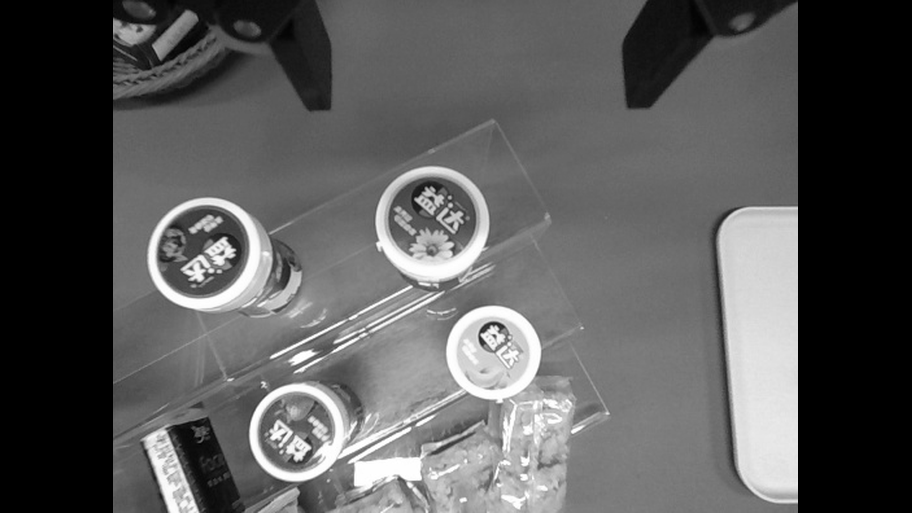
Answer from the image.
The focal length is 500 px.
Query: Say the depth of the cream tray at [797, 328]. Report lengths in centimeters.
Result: ~46.6 cm
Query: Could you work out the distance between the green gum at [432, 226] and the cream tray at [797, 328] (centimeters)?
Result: ~40.8 cm
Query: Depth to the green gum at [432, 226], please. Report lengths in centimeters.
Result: ~23.7 cm
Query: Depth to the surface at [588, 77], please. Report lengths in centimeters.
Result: ~50.6 cm
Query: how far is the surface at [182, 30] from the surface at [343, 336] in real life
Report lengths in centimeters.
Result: ~30.6 cm
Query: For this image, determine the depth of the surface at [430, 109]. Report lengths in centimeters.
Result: ~49.7 cm
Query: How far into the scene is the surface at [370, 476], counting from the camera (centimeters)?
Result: ~42.7 cm
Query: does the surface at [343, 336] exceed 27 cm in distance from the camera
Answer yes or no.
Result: yes
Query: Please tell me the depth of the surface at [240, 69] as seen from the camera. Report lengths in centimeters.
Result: ~49.8 cm
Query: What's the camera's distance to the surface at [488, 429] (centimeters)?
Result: ~41.3 cm
